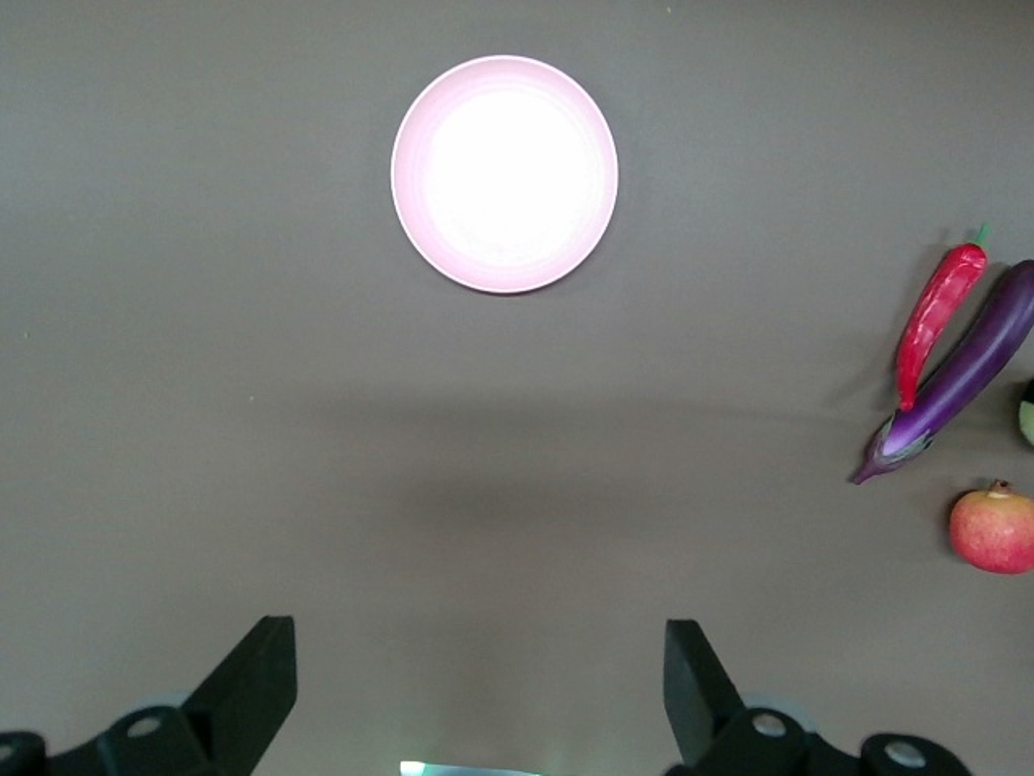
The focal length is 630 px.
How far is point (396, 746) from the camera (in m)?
0.686
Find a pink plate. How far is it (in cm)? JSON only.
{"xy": [506, 173], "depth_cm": 55.4}
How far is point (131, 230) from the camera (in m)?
0.578
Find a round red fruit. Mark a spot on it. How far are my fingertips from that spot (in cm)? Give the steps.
Where the fingertips would meet: at (482, 631), depth ≈ 16.4 cm
Round red fruit: at (992, 531), depth ≈ 56.9 cm
Ahead = object depth - fingertip depth = 56.9 - 16.4 = 40.5 cm
Right of the fingertips ≈ 44.2 cm
Down from the fingertips ≈ 6.2 cm
Straight-line distance = √(ahead² + right² + down²) = √(40.5² + 44.2² + 6.2²) = 60.3 cm
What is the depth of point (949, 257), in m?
0.564
